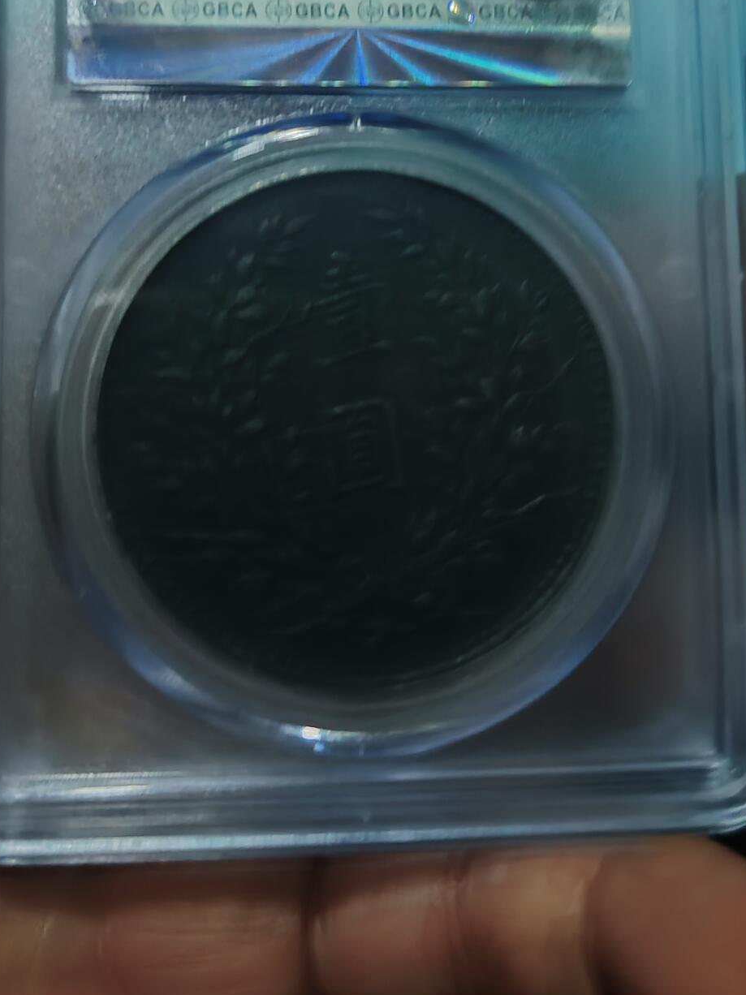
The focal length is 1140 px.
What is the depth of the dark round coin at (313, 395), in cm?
8.8
